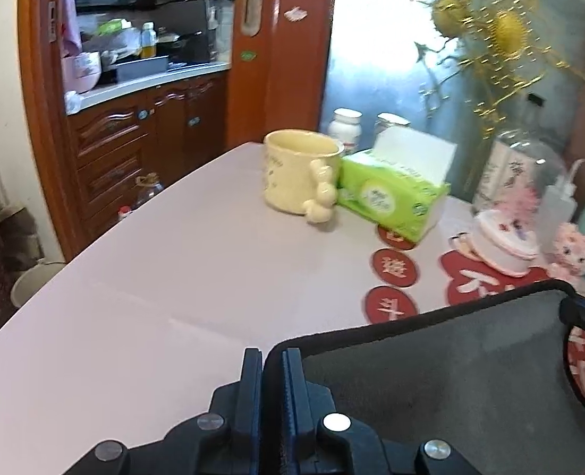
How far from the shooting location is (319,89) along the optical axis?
548 millimetres

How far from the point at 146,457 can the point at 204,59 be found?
80.32 inches

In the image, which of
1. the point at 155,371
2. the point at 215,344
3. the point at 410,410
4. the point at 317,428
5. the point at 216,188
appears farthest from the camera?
the point at 216,188

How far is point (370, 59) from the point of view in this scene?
51.5 cm

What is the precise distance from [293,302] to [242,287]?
47 mm

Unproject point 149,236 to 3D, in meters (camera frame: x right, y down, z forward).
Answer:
(-0.156, -0.004, 0.333)

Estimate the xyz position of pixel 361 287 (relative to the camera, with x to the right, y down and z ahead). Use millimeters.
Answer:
(67, 47, 308)

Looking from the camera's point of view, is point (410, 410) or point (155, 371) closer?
point (410, 410)

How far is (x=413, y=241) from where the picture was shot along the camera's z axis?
1.282 ft

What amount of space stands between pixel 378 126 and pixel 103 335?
46.4 centimetres

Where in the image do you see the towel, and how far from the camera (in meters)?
(442, 384), 0.165 meters

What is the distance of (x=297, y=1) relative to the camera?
0.465m

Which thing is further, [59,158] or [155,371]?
[59,158]

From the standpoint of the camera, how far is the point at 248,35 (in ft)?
1.791

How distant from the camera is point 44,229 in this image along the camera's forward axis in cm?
99.4

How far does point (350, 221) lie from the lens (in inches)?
16.18

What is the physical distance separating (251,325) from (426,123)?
495 millimetres

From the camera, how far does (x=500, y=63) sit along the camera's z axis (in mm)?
424
